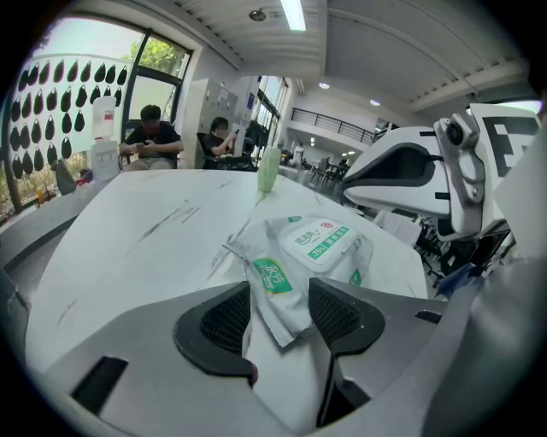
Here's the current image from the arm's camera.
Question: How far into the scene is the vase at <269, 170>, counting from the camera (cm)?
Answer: 33.9 cm

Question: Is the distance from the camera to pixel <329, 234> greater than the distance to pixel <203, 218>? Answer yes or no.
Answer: no

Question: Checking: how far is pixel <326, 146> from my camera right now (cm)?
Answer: 527.9 cm

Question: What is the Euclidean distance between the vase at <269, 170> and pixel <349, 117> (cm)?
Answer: 681.6 cm

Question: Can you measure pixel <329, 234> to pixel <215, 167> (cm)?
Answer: 187.5 cm

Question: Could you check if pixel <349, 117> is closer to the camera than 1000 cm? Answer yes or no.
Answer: yes

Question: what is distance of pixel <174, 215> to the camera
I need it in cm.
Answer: 17.6 cm

